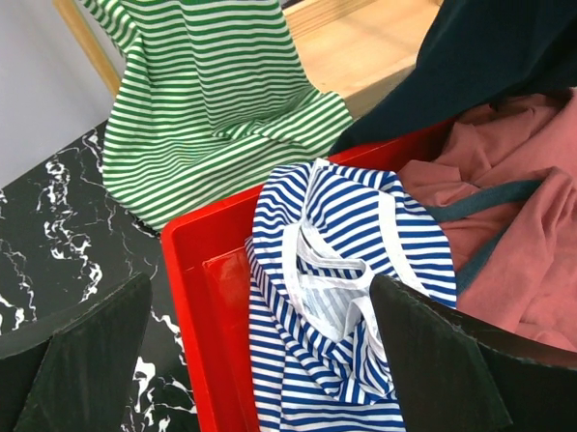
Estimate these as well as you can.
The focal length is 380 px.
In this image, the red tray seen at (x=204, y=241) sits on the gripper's left.
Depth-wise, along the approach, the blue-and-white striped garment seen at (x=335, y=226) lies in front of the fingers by 126 mm.
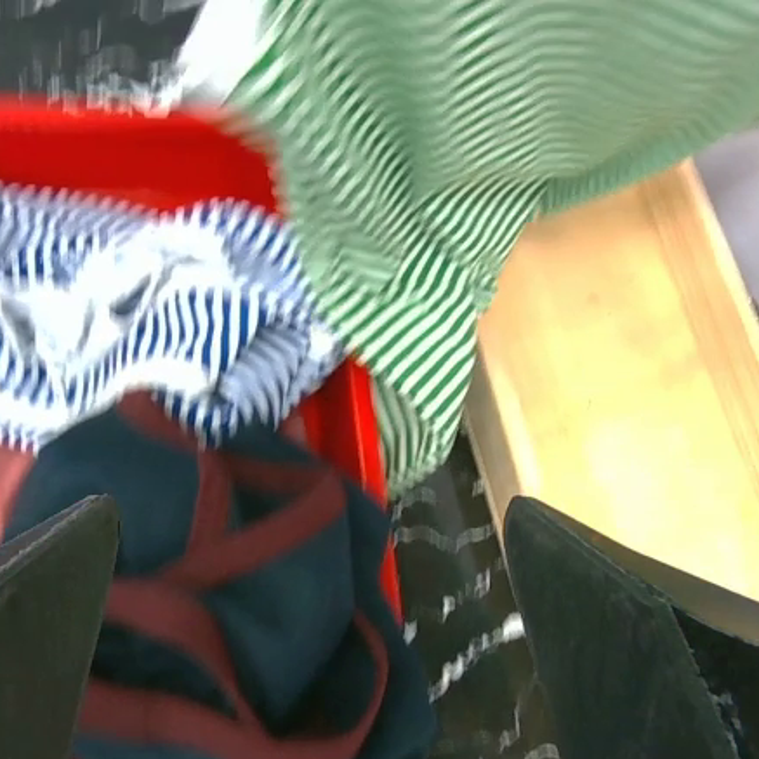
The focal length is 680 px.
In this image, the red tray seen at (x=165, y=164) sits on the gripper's left.
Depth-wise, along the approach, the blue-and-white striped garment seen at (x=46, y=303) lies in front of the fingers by 206 mm.
